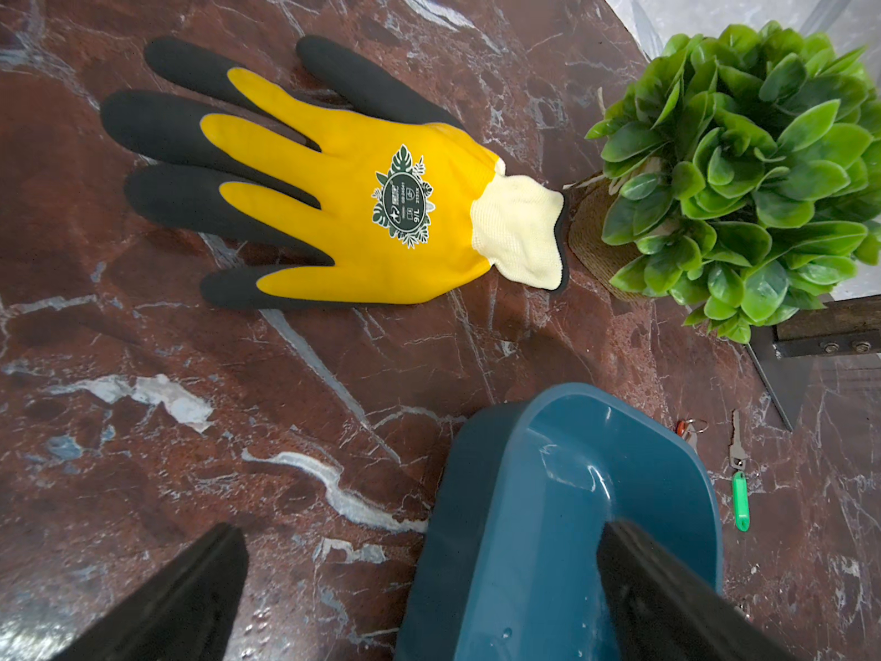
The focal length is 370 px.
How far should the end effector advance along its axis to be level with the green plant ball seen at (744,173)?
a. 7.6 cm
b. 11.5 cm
b

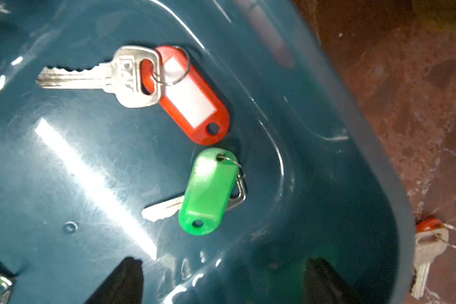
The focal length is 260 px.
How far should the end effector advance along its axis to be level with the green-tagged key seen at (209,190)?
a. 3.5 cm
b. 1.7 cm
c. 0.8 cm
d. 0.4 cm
a

